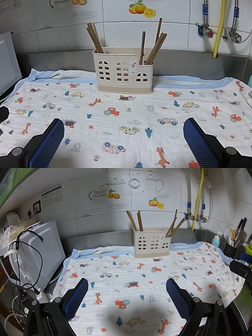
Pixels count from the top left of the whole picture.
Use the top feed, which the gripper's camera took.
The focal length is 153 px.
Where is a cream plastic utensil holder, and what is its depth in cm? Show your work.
Position in the image: (123, 71)
Opposite edges: (95, 69), (152, 71)
Apparent span = √((152 − 95)² + (71 − 69)²) = 57 px
Actual span ≈ 18.9 cm
Distance from the camera = focal length × actual span ÷ apparent span = 153 × 18.9 ÷ 57 = 50.7 cm
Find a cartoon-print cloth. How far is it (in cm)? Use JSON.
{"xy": [135, 131], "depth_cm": 36.6}
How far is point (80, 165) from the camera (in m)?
0.28
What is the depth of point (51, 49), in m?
0.64
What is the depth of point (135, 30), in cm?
56.1
